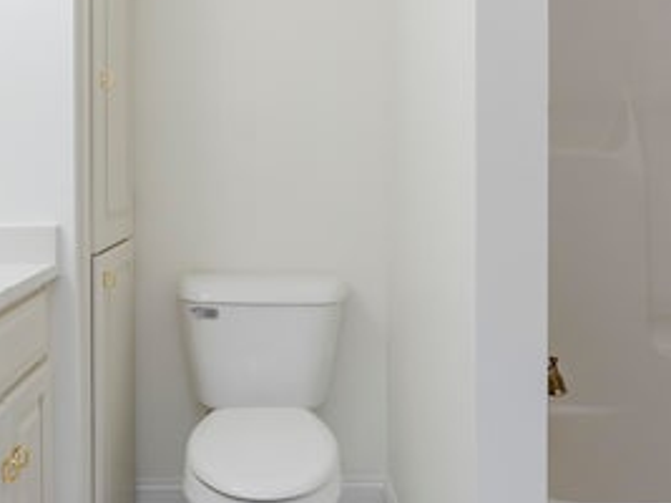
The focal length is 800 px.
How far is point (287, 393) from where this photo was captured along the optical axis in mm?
2189

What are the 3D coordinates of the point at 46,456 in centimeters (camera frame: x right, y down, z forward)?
(-61, 43, 164)

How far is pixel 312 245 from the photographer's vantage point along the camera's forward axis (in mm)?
2401

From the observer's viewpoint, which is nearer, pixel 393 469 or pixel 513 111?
pixel 513 111

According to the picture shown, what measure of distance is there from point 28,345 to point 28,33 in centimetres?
67

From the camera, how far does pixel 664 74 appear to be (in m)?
2.37

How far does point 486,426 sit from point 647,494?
1.19 m

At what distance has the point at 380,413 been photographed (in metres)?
2.47

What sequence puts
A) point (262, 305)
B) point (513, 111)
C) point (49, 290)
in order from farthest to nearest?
1. point (262, 305)
2. point (49, 290)
3. point (513, 111)

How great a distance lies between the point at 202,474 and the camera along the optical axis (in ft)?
5.55

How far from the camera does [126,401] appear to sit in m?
2.21

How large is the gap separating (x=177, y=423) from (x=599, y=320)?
127 cm

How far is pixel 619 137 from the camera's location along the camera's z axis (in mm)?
2370

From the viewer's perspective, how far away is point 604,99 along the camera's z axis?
2367mm

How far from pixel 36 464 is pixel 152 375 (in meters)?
0.82

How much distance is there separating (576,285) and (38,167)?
1.51 metres

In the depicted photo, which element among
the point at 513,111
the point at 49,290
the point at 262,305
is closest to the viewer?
the point at 513,111

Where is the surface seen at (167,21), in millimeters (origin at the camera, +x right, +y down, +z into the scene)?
(-504, -684, 2304)

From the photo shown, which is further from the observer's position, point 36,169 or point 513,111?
point 36,169

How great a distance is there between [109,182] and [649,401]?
1613 millimetres

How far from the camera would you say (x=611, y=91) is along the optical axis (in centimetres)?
237

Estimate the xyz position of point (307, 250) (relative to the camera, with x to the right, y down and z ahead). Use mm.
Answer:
(-90, -6, 2400)

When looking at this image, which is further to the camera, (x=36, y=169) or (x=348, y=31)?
(x=348, y=31)
